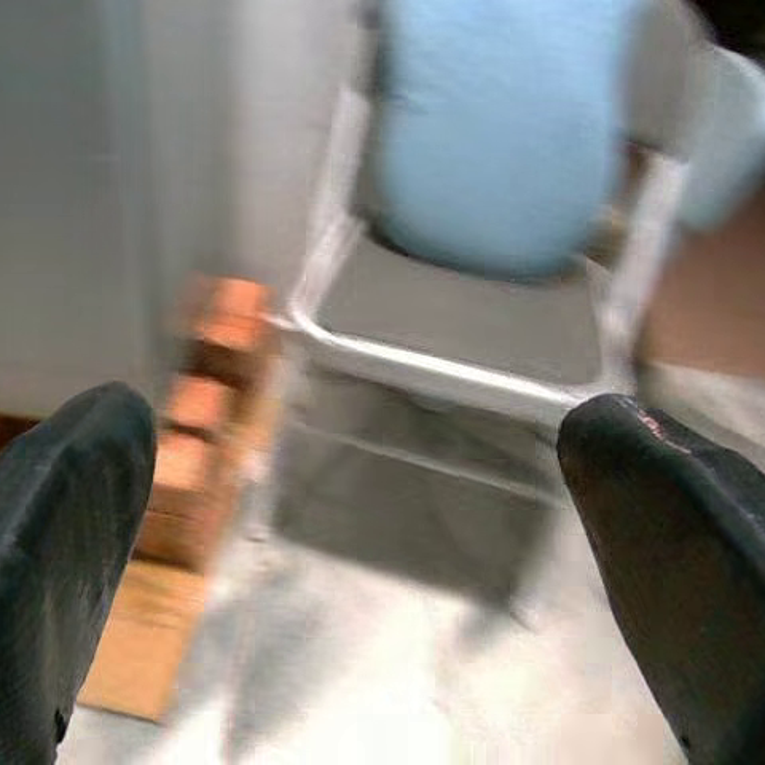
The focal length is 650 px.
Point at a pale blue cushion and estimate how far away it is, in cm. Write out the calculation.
Pixel: (491, 91)
Edges: (378, 127), (620, 142)
Size in pixels = √((620 − 378)² + (142 − 127)²) = 242 px
True size ≈ 29.4 cm
Distance = focal length × true size ÷ size in pixels = 650 × 29.4 ÷ 242 = 79.0 cm
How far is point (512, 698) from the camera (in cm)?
83.7
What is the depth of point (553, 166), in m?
0.791
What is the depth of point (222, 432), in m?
0.982
